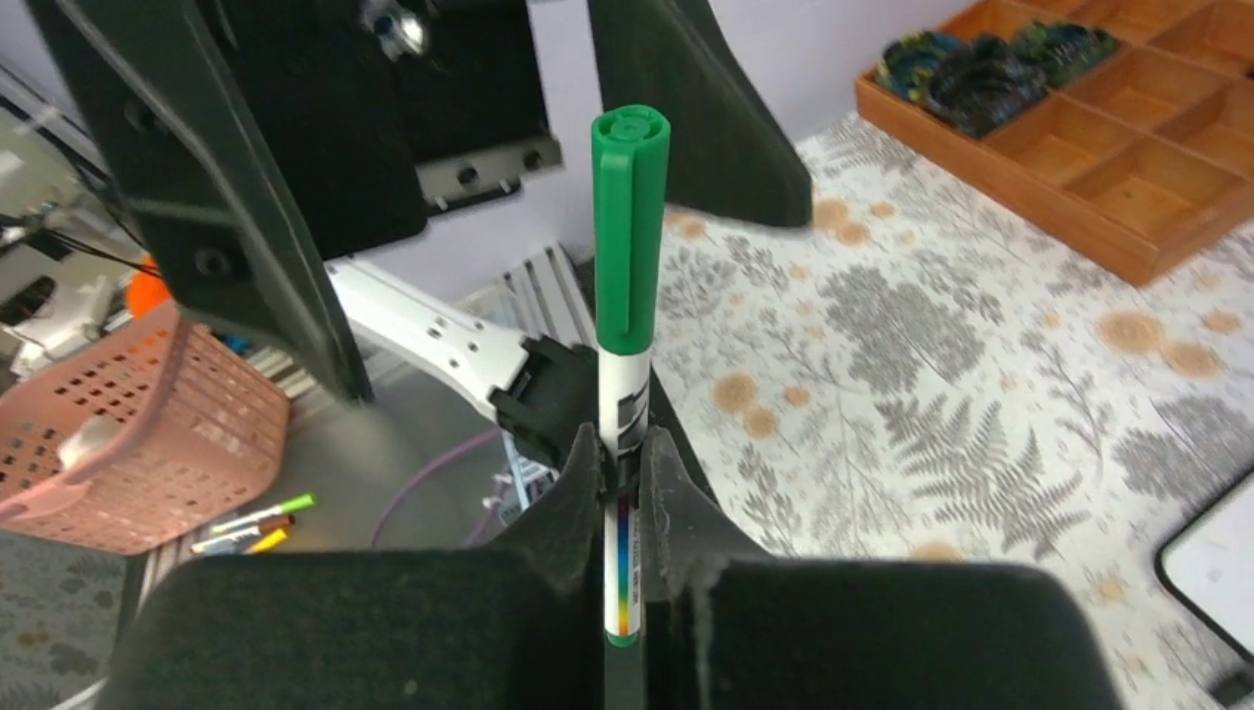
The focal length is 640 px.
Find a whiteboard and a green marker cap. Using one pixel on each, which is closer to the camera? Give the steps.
Whiteboard: pixel (1208, 553), depth ≈ 34.7 cm
Green marker cap: pixel (629, 129), depth ≈ 9.8 cm
Comparison: 9.8 < 34.7
Closer: green marker cap
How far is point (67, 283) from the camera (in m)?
1.091
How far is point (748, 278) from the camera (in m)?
0.641
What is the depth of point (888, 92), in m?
0.651
